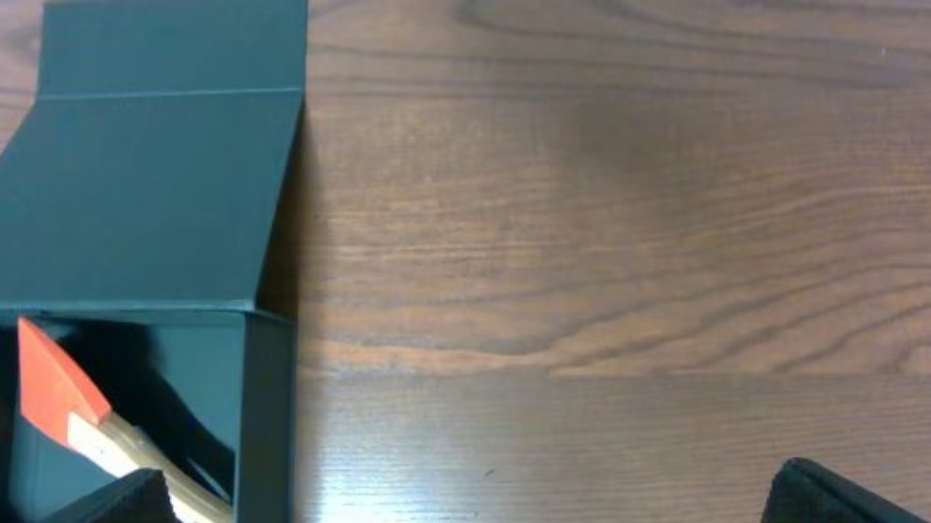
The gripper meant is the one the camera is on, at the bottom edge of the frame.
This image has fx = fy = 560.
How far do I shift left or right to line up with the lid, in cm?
19.9 cm to the left
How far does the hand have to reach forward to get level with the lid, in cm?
26.6 cm
